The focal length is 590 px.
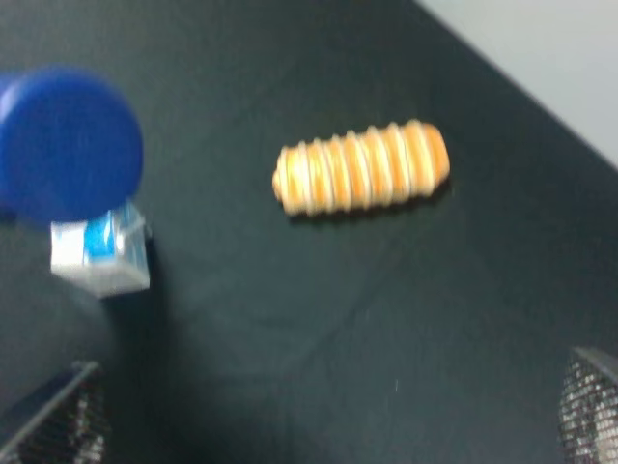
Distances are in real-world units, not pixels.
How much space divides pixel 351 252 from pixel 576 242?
0.20 metres

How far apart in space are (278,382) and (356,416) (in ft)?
0.22

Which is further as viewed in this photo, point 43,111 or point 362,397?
point 362,397

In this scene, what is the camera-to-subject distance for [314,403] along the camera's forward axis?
0.47m

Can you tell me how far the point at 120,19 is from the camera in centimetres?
53.5

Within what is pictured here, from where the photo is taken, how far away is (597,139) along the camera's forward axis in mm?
535

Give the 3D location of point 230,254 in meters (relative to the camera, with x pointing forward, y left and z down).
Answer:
(0.490, 0.067, 0.019)

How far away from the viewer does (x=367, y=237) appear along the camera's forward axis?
1.647 ft

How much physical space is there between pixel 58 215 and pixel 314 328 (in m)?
0.31

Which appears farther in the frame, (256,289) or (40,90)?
(256,289)

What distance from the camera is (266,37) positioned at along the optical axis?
1.780 feet

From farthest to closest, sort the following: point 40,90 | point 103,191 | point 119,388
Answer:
point 119,388 > point 103,191 > point 40,90

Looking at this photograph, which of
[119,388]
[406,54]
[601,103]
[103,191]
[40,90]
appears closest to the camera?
[40,90]

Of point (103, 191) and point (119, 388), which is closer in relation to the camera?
point (103, 191)

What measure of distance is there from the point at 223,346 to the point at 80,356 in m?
0.11

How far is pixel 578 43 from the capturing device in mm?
475

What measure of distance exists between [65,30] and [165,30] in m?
0.09

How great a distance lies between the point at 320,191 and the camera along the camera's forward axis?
47.5 centimetres

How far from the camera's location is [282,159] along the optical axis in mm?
483

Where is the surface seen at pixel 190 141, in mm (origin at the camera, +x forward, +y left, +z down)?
(512, 104, -79)

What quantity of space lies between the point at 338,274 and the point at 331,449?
0.14 m

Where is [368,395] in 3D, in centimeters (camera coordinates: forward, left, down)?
(47.0, -4.6, 13.0)

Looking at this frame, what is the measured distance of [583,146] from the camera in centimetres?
53.9
